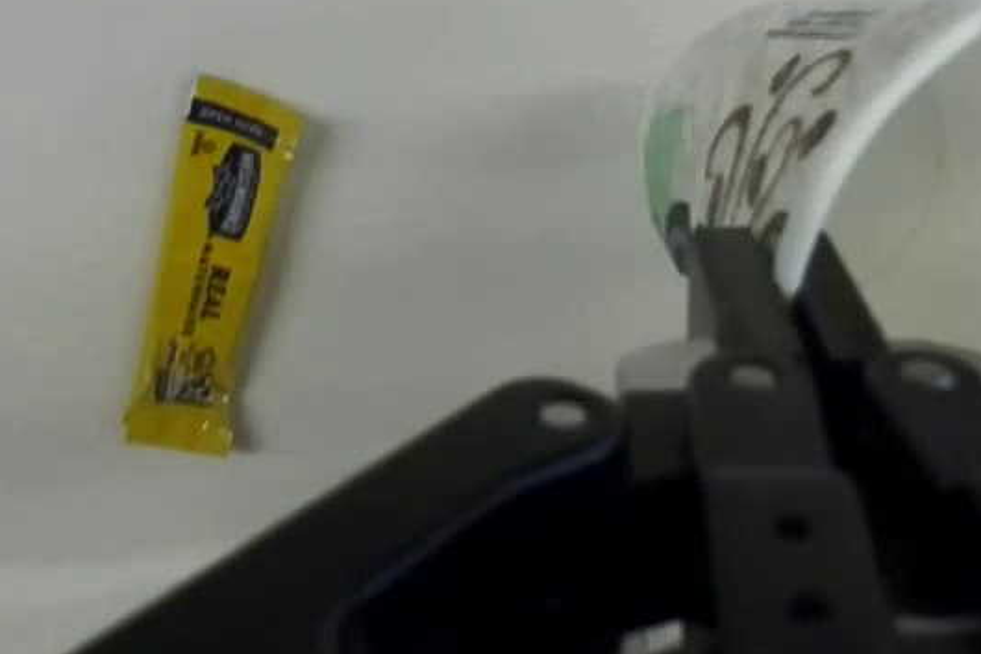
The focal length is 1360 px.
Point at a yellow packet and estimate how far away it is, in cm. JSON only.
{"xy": [210, 269], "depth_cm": 33.6}
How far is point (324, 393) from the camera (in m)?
0.36
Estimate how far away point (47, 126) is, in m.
0.33
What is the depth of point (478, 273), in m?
0.35
